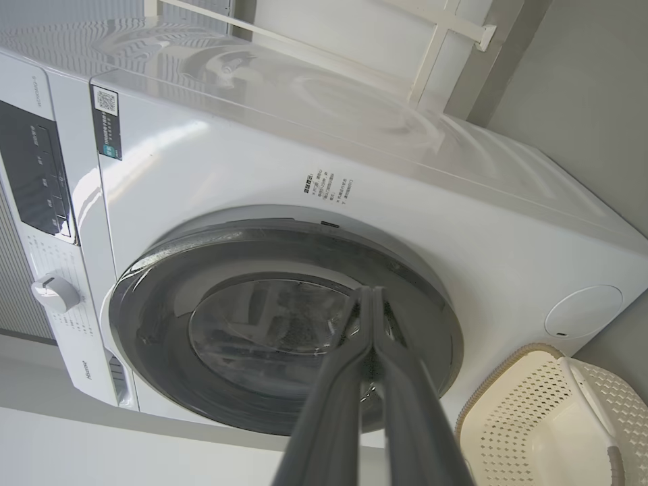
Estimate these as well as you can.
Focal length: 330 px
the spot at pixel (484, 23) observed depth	0.919 m
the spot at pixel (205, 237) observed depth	0.341 m
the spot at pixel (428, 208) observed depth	0.339 m
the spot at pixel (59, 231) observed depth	0.410 m
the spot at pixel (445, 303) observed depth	0.357 m
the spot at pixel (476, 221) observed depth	0.341 m
